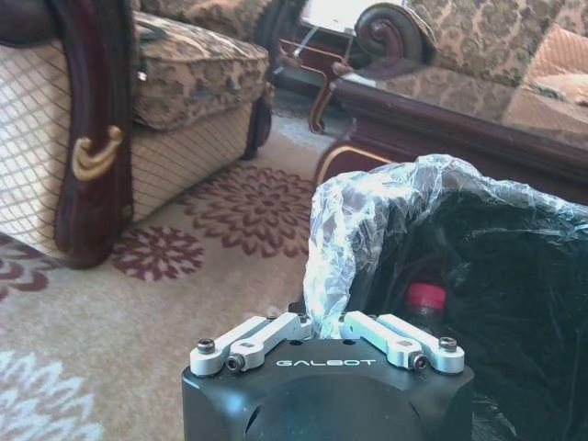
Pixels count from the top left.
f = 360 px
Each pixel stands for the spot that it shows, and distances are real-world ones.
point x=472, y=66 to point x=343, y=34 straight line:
79 centimeters.
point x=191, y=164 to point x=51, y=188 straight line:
43 centimeters.
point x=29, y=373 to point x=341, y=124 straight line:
192 centimeters.
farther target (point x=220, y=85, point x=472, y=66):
Point x=472, y=66.
